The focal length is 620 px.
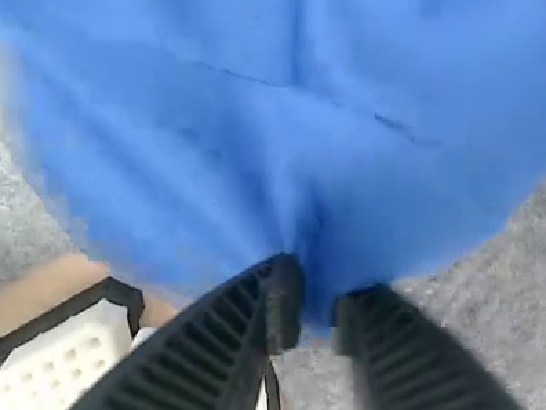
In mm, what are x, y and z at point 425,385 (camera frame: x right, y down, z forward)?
(23, 27, 93)

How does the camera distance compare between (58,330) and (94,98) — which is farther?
(58,330)

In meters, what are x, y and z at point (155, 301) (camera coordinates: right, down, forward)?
(-0.044, 0.036, 0.242)

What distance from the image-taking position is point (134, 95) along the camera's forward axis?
0.580ft

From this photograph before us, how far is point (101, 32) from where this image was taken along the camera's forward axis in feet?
0.583

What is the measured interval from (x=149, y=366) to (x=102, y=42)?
110 millimetres

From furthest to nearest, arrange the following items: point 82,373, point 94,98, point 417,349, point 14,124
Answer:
point 82,373 → point 14,124 → point 94,98 → point 417,349

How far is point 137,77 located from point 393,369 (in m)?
0.115

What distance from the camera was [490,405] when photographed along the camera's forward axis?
0.087 metres

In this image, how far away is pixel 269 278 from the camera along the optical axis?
12.7cm

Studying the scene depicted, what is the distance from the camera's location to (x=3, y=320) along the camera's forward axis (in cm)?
25.4

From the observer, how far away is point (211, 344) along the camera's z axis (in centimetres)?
10.6

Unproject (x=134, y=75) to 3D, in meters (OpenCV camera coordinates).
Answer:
(-0.038, -0.036, 0.177)

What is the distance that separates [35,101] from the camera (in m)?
0.189

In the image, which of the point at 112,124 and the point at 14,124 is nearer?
the point at 112,124

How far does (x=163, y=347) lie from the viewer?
0.103m

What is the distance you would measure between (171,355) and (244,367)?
0.012 m

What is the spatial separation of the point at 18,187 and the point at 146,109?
7.1 cm

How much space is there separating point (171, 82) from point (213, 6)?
24 millimetres

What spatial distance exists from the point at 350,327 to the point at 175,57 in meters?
0.099

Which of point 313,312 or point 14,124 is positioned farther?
point 14,124

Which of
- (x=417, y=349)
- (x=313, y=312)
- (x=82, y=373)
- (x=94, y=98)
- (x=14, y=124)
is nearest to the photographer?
(x=417, y=349)

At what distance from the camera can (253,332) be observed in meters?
0.112
